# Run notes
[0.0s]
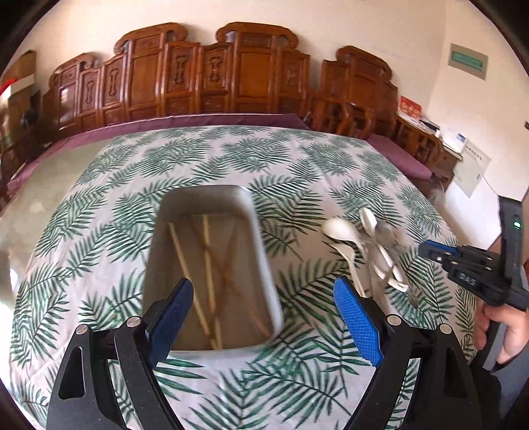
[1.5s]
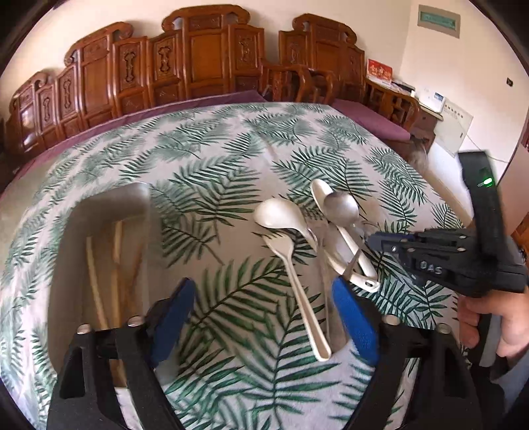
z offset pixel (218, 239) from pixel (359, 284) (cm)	3.5
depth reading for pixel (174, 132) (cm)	40.0
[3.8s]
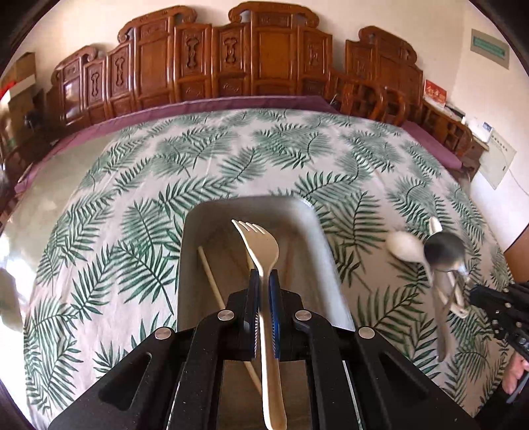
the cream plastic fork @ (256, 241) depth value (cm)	12.8
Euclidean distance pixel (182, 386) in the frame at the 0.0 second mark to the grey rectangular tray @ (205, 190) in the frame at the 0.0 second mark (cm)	24.2
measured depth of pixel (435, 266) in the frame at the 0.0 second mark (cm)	28.3
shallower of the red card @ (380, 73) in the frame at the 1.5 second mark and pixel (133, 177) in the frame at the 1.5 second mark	pixel (133, 177) in the frame at the 1.5 second mark
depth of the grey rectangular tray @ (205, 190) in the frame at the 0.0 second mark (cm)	27.1
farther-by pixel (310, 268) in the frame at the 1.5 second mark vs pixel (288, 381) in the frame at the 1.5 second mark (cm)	7.4
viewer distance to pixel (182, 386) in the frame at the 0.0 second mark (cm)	13.8
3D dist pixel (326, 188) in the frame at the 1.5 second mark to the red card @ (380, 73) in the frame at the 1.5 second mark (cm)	166.6
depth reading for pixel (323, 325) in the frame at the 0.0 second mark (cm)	20.4
